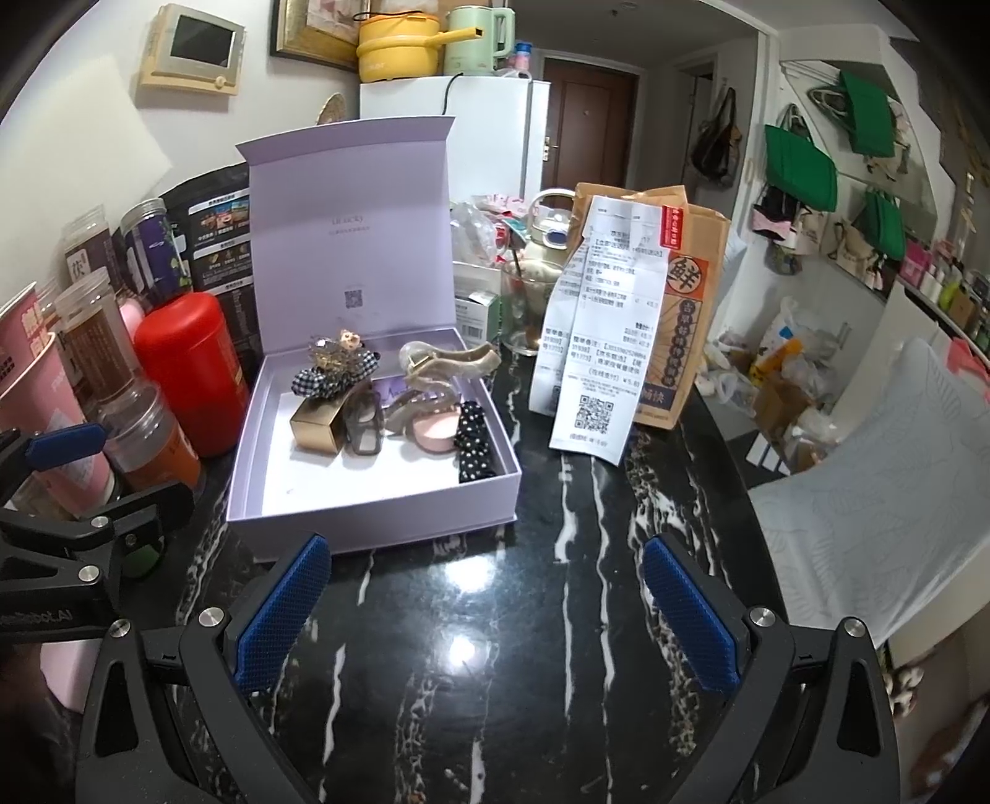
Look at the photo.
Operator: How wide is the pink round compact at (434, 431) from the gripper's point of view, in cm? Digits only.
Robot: 4.0
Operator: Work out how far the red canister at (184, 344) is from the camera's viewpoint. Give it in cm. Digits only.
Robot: 24.8
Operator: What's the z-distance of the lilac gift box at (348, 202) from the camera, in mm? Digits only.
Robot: 334
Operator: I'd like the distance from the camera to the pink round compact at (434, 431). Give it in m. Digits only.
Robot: 0.341
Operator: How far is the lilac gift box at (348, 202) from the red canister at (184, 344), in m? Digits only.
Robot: 0.219
